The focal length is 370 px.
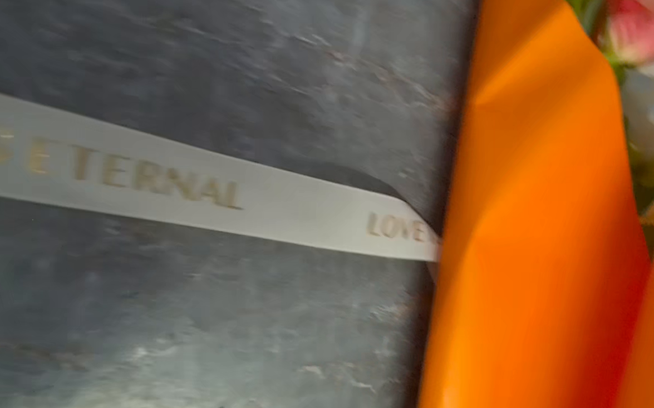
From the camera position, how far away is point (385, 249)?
183mm

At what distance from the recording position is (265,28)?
0.476 ft

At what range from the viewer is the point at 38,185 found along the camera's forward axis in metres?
0.116

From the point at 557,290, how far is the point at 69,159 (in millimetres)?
223

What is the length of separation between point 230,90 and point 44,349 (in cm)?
9.7

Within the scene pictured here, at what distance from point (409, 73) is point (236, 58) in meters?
0.083

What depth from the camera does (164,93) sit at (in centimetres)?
13.0

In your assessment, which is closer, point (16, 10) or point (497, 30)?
point (16, 10)

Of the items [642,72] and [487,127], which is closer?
[487,127]

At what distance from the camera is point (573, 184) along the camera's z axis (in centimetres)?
17.9

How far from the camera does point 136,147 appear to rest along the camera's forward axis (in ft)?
0.417

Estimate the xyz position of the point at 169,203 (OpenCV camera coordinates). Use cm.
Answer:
(-5.3, 0.0, 13.3)

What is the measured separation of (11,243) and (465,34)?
0.206m

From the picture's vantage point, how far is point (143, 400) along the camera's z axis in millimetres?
133

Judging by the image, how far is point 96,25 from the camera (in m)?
0.120

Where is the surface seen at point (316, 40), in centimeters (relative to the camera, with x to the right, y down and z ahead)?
(-0.3, -6.1, 15.6)

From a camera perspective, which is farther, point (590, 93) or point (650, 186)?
point (650, 186)

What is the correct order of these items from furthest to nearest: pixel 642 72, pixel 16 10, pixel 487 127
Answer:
1. pixel 642 72
2. pixel 487 127
3. pixel 16 10

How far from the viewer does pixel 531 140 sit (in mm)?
169

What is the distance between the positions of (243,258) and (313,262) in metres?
0.031

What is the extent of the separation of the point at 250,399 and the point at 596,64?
206 millimetres

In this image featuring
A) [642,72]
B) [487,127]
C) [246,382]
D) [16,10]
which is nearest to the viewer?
[16,10]

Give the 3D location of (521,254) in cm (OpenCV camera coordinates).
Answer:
(9.8, 2.4, 17.9)
